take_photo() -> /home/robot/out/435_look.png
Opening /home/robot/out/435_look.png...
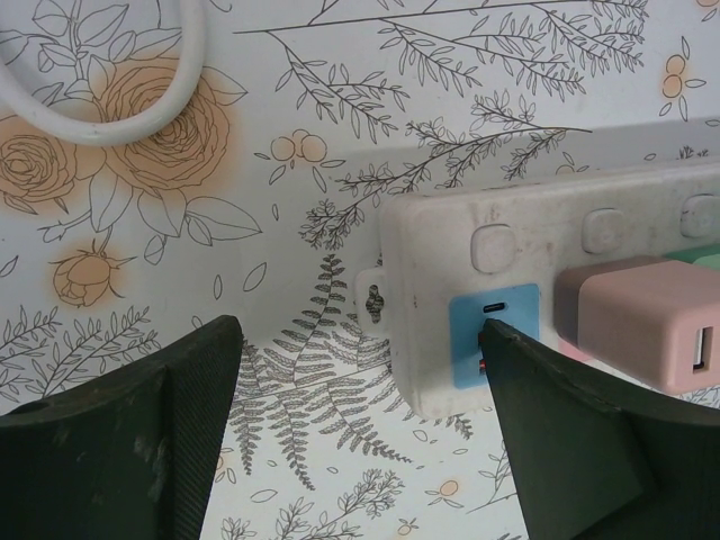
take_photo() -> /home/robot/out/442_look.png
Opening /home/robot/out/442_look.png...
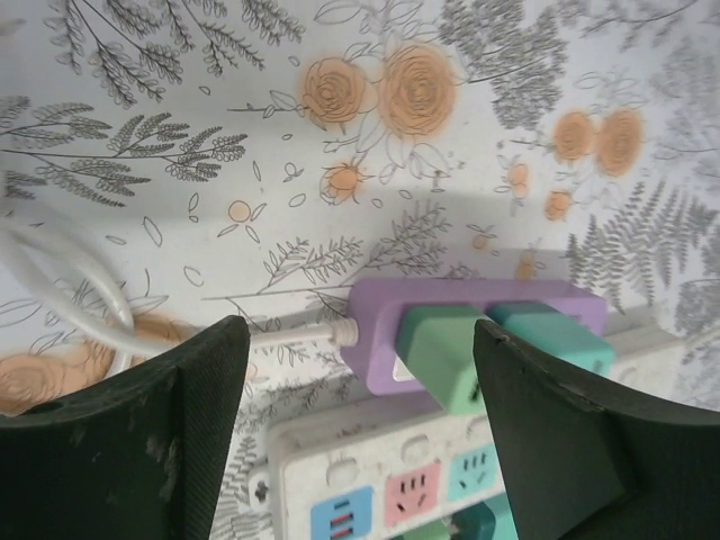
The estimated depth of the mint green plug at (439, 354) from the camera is 17.4 centimeters.
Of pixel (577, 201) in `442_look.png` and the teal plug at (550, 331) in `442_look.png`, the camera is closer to the teal plug at (550, 331) in `442_look.png`.
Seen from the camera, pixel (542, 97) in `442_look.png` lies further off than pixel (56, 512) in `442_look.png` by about 17.3 centimeters.
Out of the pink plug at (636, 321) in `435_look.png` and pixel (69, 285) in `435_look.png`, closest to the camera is the pink plug at (636, 321) in `435_look.png`.
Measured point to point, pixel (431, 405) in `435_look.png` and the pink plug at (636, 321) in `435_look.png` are 6.8 centimeters apart.
